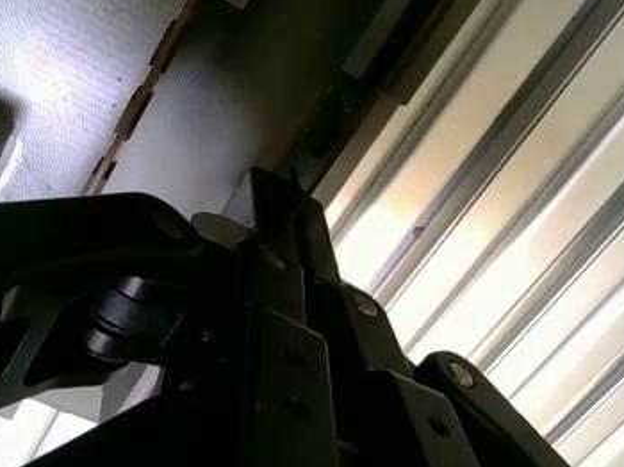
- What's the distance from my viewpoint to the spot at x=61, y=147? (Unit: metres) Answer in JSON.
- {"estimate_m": 0.153}
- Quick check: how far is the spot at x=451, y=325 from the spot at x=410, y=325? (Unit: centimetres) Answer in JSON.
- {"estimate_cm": 1.2}
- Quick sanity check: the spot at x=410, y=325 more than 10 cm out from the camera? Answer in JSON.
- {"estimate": true}
